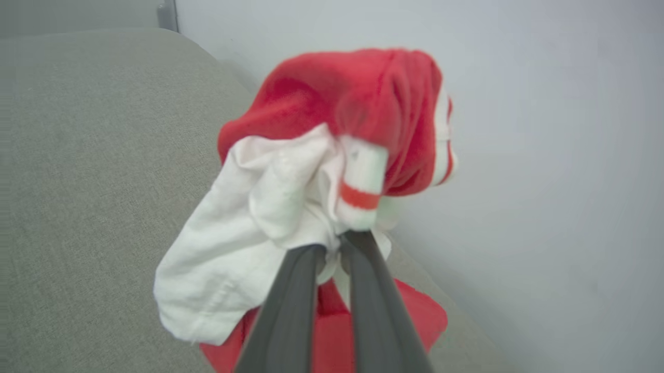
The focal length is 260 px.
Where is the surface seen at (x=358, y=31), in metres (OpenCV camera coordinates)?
(0.050, -0.268, 0.442)

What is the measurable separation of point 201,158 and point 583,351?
687 mm

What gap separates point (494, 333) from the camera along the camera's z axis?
20.13 inches

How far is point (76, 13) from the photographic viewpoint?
2.227 feet

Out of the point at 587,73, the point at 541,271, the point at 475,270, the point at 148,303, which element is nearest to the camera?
the point at 148,303

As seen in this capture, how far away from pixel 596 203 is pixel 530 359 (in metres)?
0.364

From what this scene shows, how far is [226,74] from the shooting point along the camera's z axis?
50.2cm

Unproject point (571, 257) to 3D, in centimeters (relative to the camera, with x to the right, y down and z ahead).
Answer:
(36.1, 11.1, 36.0)

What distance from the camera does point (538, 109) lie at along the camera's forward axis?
32.1 cm

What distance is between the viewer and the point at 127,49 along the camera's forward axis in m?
0.442

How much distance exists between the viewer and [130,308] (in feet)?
0.709

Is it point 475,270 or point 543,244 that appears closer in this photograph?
point 543,244

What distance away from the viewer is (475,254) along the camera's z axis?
46.9cm

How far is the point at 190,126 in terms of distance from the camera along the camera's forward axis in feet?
1.211

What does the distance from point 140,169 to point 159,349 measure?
201mm

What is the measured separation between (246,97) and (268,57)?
21.3cm

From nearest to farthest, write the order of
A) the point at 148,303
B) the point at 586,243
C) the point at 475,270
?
the point at 148,303, the point at 586,243, the point at 475,270

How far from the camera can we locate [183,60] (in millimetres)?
476

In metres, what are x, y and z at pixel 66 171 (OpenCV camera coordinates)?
(-0.294, -0.013, 0.270)

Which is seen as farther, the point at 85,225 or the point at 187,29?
the point at 187,29

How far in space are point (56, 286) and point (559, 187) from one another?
0.578 meters

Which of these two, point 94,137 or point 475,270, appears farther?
point 475,270

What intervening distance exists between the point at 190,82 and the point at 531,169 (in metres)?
0.560
